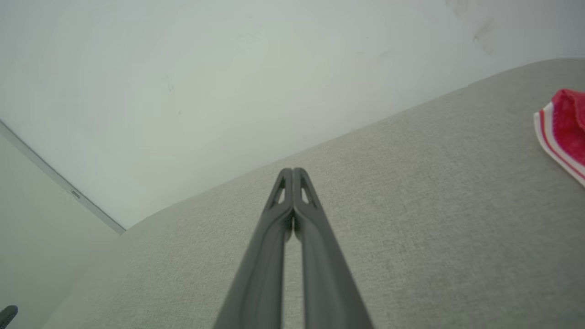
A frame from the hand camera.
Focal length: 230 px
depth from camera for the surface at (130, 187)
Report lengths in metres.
0.876 metres.
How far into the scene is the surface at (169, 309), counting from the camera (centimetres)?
26.9 centimetres.
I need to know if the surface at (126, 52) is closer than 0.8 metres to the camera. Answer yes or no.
Yes.
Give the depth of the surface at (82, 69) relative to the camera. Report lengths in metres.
0.630 metres.
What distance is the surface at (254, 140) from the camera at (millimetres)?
692 millimetres.
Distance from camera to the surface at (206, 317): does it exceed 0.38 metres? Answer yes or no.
No.
